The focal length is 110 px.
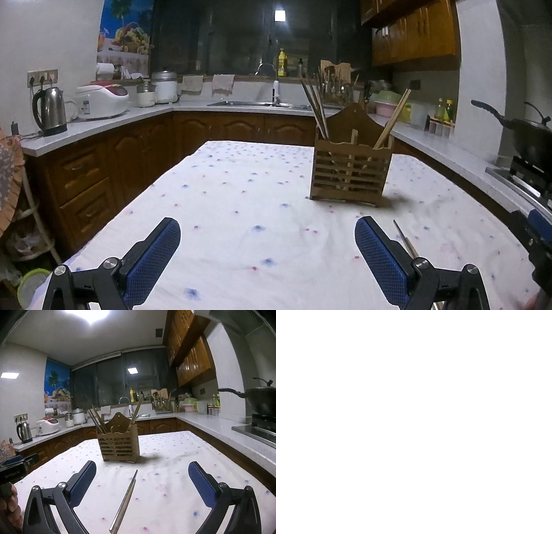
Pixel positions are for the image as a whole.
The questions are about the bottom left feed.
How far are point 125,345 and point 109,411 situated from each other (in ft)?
4.655

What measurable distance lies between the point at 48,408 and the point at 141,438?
1.787m

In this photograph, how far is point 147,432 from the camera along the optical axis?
58.22 inches

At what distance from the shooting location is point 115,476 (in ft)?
0.974

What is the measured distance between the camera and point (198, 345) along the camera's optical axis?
0.818 meters

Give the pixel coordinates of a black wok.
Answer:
(265, 399)

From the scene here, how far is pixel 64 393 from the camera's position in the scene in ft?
6.597

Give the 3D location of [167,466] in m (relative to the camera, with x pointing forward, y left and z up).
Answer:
(0.321, -0.092, -0.139)

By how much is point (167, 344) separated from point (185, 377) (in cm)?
83.7

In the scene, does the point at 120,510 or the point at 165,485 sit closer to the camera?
the point at 120,510

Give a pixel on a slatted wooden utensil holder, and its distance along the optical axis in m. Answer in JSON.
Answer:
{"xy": [119, 444], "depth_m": 0.386}

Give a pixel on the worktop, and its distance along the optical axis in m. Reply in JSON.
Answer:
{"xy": [175, 486], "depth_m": 0.221}

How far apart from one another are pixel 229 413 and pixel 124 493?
2.919ft

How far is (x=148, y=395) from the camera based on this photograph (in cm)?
205.5

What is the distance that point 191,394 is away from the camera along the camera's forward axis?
1915 millimetres

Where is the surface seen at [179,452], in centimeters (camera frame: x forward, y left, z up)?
(39.1, -16.0, -11.7)

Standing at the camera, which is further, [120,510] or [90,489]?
[90,489]

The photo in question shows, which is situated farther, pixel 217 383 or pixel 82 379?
pixel 82 379

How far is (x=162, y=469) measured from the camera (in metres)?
0.309

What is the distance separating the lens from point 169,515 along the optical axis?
0.456 ft
